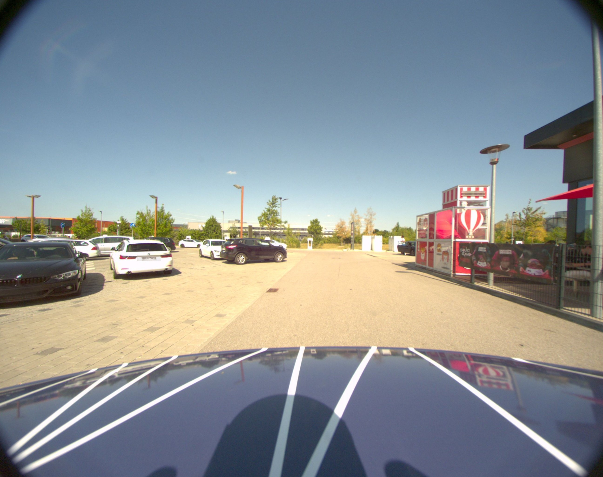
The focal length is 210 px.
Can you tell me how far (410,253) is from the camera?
2049cm

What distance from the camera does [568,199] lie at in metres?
4.93

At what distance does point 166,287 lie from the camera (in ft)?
23.5

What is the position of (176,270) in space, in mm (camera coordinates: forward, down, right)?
(10904, 1500, -6485)

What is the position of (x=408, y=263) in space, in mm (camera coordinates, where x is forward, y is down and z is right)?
(14077, 1515, 7038)

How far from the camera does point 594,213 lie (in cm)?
368

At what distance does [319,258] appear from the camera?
697 inches

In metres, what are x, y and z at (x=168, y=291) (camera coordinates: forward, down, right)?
(6.65, 1.59, -4.22)

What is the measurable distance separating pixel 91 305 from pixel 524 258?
10.3 m

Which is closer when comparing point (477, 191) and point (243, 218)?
point (477, 191)

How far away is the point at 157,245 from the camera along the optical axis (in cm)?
832

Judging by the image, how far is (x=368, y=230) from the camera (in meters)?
50.1

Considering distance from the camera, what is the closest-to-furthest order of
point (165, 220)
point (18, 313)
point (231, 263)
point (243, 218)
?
point (18, 313) → point (231, 263) → point (243, 218) → point (165, 220)

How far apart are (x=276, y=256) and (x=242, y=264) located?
2.34 meters

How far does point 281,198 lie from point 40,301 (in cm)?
2005

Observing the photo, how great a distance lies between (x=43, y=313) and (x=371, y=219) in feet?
167

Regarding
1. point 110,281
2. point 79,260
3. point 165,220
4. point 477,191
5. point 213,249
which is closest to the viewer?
point 79,260

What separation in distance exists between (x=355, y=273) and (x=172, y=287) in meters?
7.52

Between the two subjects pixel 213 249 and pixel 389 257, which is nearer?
pixel 213 249

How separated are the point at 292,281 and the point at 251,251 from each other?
17.1 feet

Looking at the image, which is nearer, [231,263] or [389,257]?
[231,263]

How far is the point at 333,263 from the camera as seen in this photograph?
557 inches

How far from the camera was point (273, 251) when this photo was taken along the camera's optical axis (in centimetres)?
1368
